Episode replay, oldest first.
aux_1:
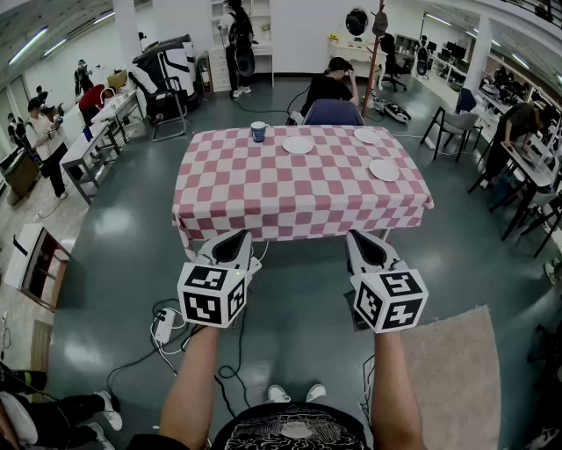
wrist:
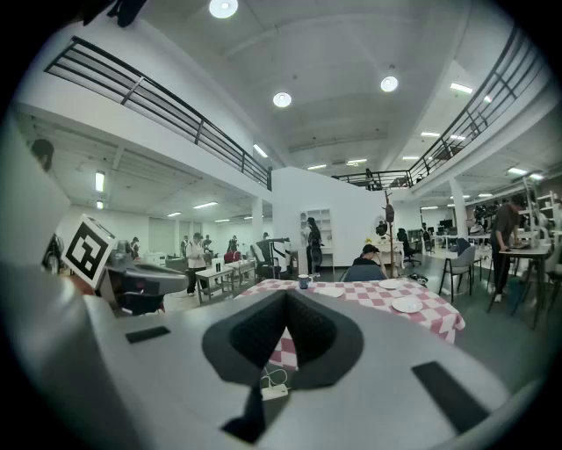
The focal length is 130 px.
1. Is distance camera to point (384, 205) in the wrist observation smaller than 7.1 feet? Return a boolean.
false
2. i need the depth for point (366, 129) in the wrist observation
The depth is 16 feet.
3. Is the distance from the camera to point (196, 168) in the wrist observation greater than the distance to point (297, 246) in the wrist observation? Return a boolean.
false
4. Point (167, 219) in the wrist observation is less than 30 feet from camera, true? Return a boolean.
true
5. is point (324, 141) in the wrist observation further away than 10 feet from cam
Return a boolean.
true
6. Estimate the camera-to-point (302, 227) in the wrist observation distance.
It's 14 feet away.
